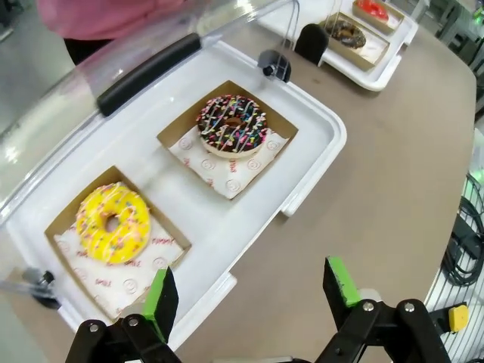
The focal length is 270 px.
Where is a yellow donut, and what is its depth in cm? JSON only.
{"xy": [118, 246], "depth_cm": 27.4}
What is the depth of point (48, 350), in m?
0.24
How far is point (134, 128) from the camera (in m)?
0.37
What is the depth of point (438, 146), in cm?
43.8
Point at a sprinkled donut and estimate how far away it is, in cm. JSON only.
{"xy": [231, 121], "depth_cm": 34.5}
